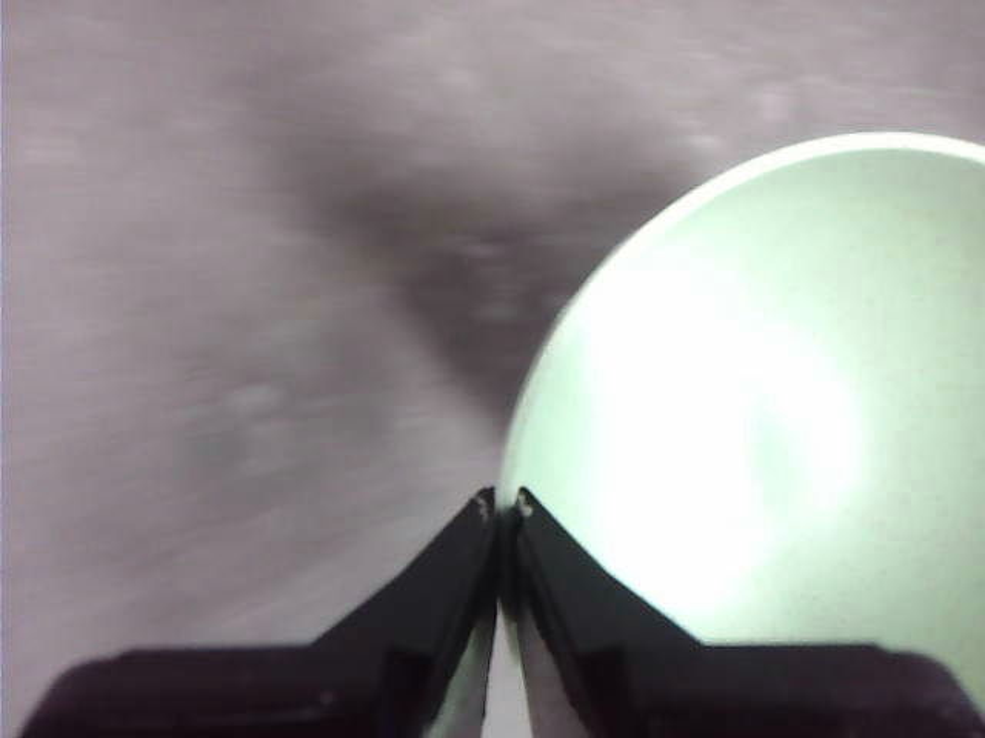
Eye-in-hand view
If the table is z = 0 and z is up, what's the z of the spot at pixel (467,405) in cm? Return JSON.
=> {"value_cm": 0.0}
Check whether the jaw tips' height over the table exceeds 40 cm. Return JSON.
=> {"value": false}
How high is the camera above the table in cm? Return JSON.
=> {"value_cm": 31.8}
